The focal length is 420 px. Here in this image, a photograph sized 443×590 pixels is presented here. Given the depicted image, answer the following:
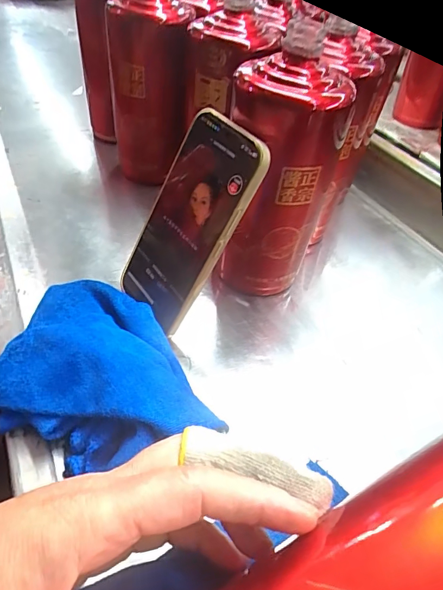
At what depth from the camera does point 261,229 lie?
0.318 metres

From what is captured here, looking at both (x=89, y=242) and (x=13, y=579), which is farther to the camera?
(x=89, y=242)

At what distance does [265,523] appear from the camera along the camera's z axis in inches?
5.77

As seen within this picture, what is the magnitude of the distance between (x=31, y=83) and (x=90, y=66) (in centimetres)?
14.9

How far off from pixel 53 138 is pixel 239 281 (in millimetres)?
866

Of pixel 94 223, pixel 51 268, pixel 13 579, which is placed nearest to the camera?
pixel 13 579

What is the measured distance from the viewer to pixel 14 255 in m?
0.376

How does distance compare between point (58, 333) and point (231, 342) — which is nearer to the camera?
point (58, 333)

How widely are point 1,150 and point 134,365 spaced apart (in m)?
0.416

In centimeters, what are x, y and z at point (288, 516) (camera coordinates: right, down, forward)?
(2.3, 7.7, 14.5)

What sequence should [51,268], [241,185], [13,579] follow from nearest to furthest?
[13,579]
[241,185]
[51,268]

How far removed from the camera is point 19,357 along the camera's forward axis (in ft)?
0.890

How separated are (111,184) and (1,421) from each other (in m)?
0.310

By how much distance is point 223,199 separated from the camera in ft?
0.902

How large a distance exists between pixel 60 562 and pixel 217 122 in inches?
9.88

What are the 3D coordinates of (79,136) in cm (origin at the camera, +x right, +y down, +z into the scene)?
(-33.7, -37.6, 99.6)

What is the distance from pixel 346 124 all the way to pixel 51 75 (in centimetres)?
81.0

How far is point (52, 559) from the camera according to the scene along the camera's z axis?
5.03 inches

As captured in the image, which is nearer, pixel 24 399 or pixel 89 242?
pixel 24 399

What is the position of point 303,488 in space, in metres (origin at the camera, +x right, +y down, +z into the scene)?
(0.031, 0.073, 0.158)

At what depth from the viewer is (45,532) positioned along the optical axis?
0.428ft

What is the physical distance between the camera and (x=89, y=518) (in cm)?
13.4

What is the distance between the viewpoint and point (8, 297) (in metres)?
0.338
